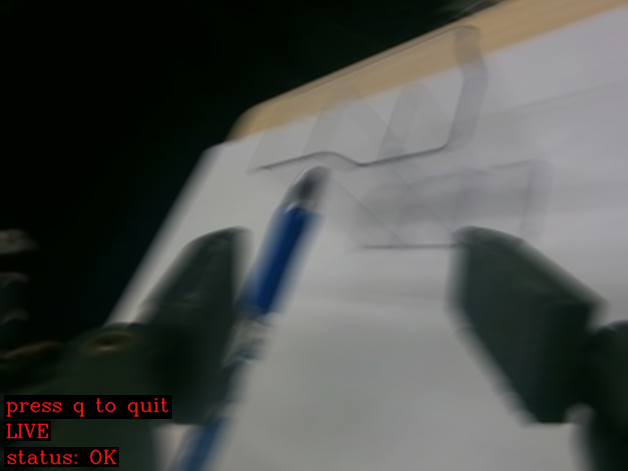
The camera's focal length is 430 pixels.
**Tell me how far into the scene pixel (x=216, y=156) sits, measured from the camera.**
61.0 cm

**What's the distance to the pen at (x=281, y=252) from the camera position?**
14.6 cm

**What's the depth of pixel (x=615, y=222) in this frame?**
20.4 cm

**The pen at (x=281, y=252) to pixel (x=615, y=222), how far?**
16.6 cm

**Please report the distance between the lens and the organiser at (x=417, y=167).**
20.0 cm

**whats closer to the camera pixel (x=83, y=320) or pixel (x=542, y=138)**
pixel (x=542, y=138)

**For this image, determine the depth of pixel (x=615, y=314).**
18.4 cm

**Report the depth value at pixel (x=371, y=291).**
28.5 cm

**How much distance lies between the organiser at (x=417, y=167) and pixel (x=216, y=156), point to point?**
45.8 cm

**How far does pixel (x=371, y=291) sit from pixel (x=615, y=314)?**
13.6 cm

